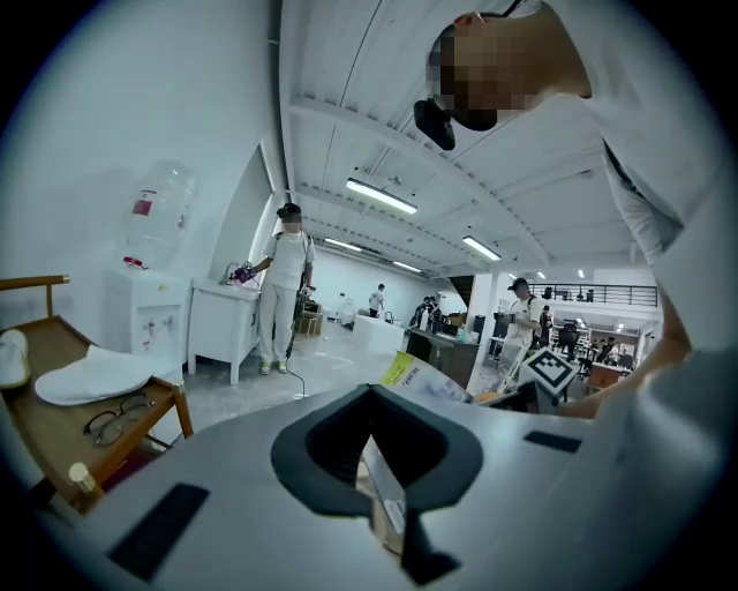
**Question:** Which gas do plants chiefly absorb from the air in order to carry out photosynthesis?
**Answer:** Plants chiefly absorb carbon dioxide for photosynthesis.

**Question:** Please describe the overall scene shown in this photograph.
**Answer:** The photograph shows a large, white-walled indoor workspace seen through a wide-angle lens, with a dark gripper in the foreground and a person leaning in from the upper right. A water dispenser, a white cabinet and a wooden-framed seat holding white slippers and a pair of glasses are on the left. Several other people are standing or working among tables and equipment in the background.

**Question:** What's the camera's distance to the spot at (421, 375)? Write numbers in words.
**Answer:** Twenty-seven centimetres

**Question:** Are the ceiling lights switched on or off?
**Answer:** The ceiling lights are switched on.

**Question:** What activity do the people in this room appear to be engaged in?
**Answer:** Handling objects with hand-held gripper devices, possibly to record demonstrations.

